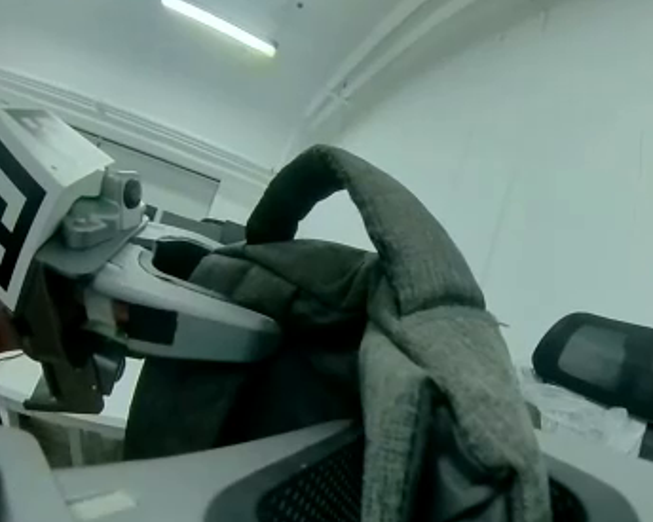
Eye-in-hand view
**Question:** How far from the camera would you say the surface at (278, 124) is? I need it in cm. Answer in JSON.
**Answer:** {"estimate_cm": 349.6}

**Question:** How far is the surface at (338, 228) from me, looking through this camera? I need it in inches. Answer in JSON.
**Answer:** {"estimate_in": 89.2}

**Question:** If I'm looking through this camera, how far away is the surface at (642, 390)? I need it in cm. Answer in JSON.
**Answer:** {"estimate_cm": 23.9}

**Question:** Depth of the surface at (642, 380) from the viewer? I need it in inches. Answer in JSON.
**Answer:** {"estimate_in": 9.6}

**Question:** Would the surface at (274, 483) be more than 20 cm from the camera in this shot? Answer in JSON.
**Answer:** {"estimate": false}

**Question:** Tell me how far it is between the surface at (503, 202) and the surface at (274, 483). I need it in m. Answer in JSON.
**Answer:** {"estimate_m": 1.043}

